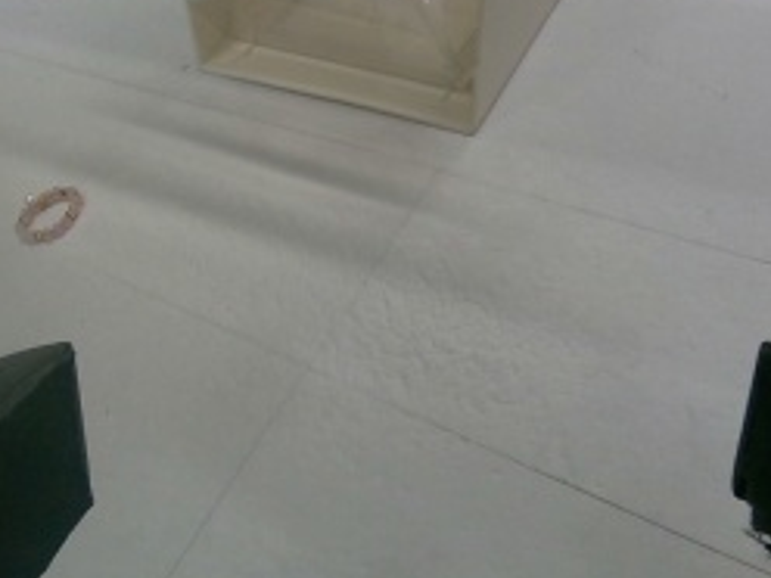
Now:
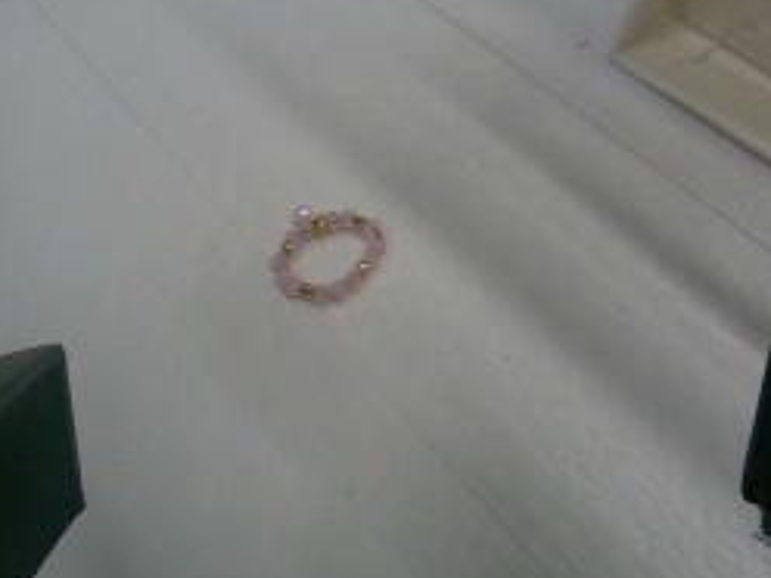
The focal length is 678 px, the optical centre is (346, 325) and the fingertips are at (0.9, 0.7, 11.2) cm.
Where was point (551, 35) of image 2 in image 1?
[168, 68]
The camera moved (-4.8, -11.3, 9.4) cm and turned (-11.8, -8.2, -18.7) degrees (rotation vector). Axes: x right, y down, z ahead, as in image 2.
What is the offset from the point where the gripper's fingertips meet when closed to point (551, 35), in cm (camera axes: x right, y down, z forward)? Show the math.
Match in image 1: (168, 68)
Lens distortion: small
With the camera's turn undone = (168, 68) rotated by (11.8, 8.2, 18.7) degrees = (376, -132)
Shift in x = 376 - 551 = -175 px
Pixels from centre = 376 - 346 = 30 px
Depth = (focal length * move right - pixels from centre * move ahead) / shift = (678 * (-4.8) - 30 * 9.4) / (-175) = (-3254.4 - 282) / (-175) = -3536.4 / (-175) = 20.2 cm
Right of the camera = (x - centre x) * depth / focal length = (551 - 346) * 20.2 / 678 = 6.1 cm
Down from the camera = (y - centre y) * depth / focal length = (35 - 325) * 20.2 / 678 = -8.6 cm
Offset = (right, down, depth) - fingertips = (6.1, -8.6, 20.2) - (0.9, 0.7, 11.2) = (5.2, -9.3, 9.0) cm
If I closed now, would that point be between the fingertips? no
